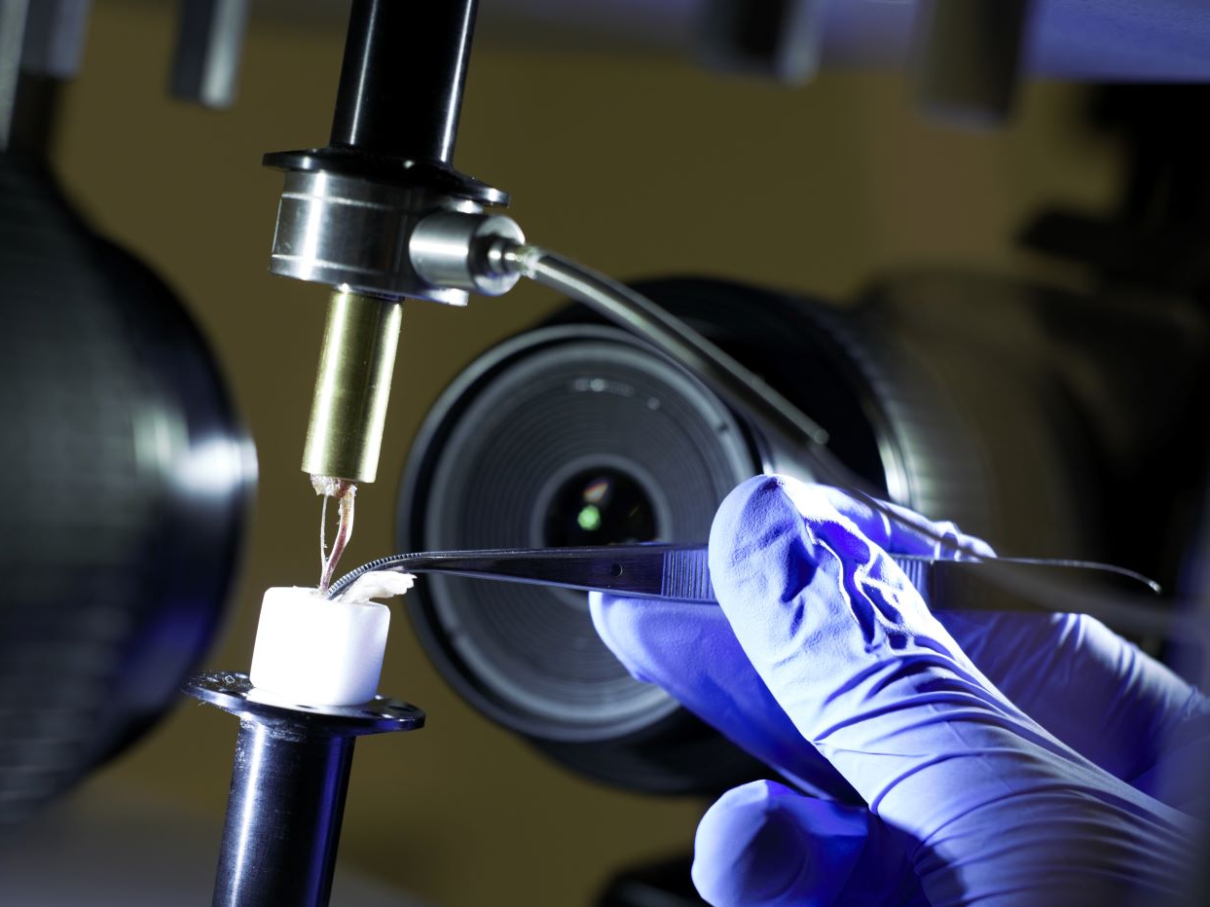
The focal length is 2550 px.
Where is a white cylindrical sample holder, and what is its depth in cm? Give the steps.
Location: (318, 647)
Opposite edges: (253, 644), (383, 651)
Span in the image = √((383 - 253)² + (651 - 644)²) = 130 px
Physical span ≈ 1.9 cm
Distance = focal length × physical span / span in the image = 2550 × 1.9 / 130 = 37.3 cm
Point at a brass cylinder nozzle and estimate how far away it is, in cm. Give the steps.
Location: (352, 387)
Opposite edges: (336, 477), (369, 296)
Span in the image = √((369 - 336)² + (477 - 296)²) = 184 px
Physical span ≈ 2.6 cm
Distance = focal length × physical span / span in the image = 2550 × 2.6 / 184 = 36.0 cm
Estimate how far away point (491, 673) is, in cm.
44.1
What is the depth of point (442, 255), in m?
0.334
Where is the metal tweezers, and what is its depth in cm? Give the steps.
Location: (696, 584)
Opposite edges: (348, 573), (1155, 590)
Span in the image = √((1155 - 348)² + (590 - 573)²) = 807 px
Physical span ≈ 12.3 cm
Distance = focal length × physical span / span in the image = 2550 × 12.3 / 807 = 38.9 cm
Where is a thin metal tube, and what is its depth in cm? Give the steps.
Location: (688, 354)
Opposite edges: (528, 245), (868, 485)
Span in the image = √((868 - 528)² + (485 - 245)²) = 416 px
Physical span ≈ 5.4 cm
Distance = focal length × physical span / span in the image = 2550 × 5.4 / 416 = 33.1 cm
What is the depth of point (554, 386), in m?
0.440
